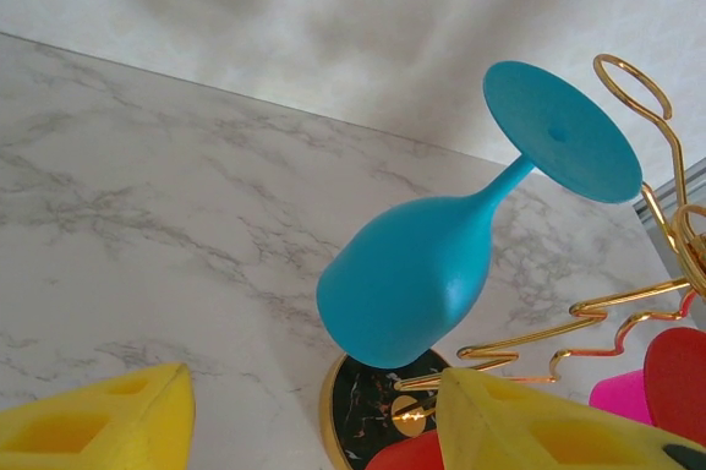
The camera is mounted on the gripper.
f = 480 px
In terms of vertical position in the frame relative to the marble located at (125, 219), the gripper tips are further down.
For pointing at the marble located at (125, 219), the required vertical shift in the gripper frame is down.
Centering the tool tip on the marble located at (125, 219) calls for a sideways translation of 18 cm left.
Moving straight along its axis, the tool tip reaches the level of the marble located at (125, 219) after 32 cm.
